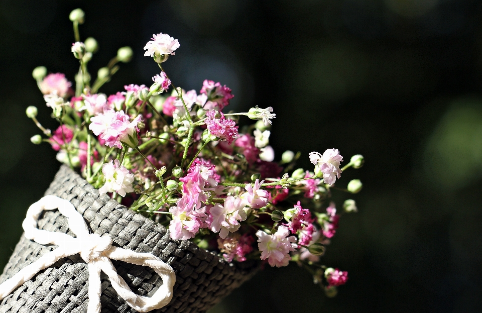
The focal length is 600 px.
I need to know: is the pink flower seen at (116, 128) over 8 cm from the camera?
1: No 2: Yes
2
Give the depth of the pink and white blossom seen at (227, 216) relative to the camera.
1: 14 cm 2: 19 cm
1
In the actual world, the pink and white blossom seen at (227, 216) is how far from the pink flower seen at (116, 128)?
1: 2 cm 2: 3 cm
2
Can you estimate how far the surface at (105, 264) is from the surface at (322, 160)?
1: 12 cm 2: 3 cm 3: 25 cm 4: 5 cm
4
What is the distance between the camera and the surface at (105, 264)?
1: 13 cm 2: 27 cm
1
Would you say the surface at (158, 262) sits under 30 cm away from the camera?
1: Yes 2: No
1
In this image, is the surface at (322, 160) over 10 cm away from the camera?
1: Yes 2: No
1
